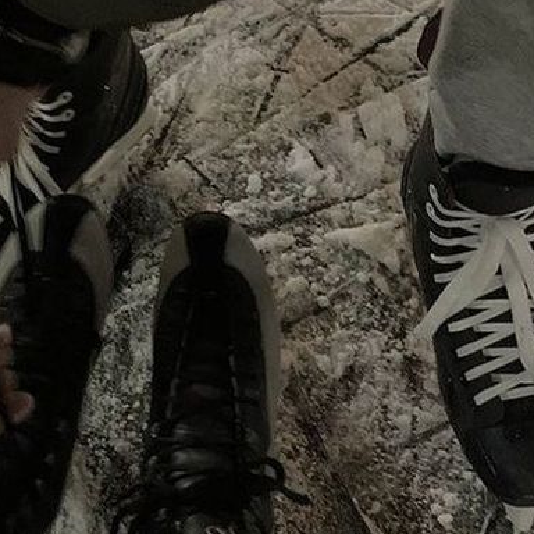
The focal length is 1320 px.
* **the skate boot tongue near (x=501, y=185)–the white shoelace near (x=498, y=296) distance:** 13 cm
